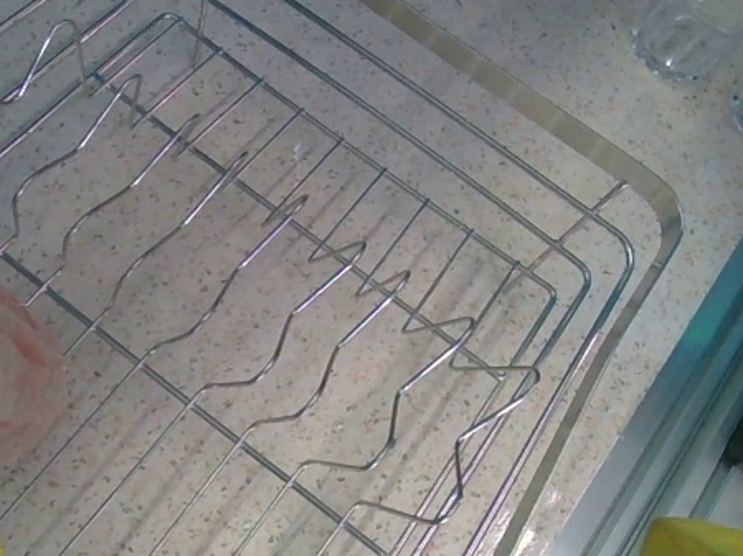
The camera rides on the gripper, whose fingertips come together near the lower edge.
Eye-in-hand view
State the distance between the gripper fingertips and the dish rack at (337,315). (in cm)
26.8 cm.
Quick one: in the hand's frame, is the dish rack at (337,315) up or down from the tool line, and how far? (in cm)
Down: 9.0 cm.
